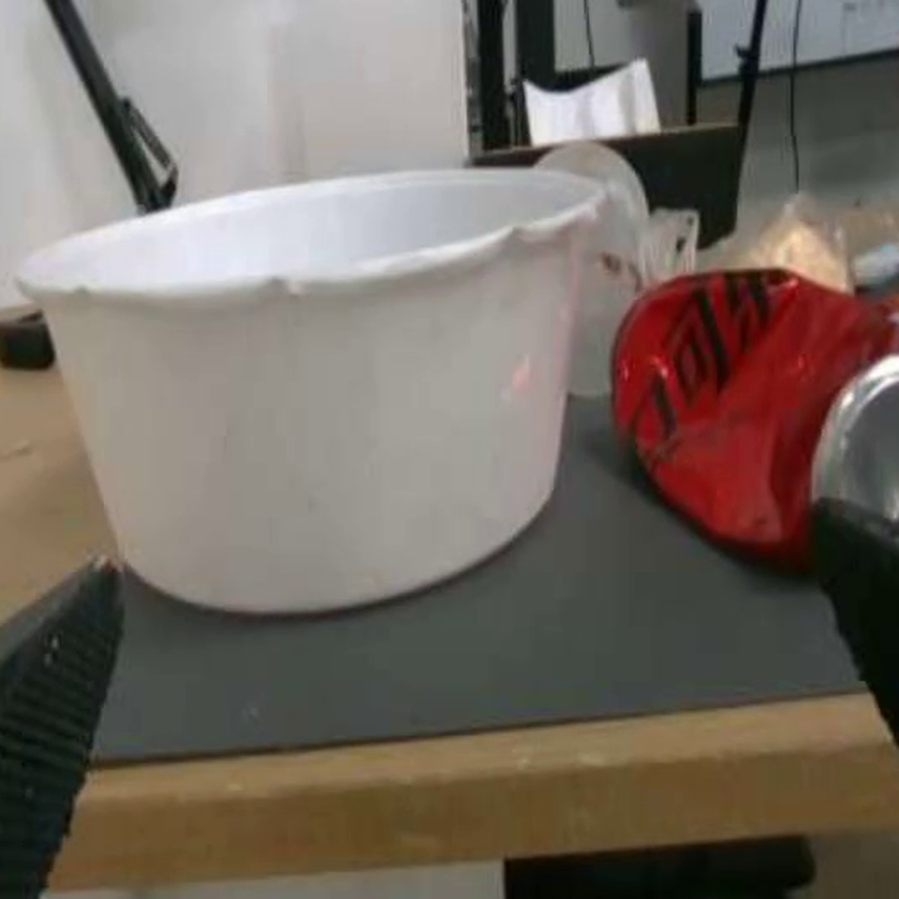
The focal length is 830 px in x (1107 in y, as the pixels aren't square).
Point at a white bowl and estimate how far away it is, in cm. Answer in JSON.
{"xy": [319, 368], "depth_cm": 25.7}
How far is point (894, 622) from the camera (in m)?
0.099
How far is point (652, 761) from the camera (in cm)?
23.1
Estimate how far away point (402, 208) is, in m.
0.439
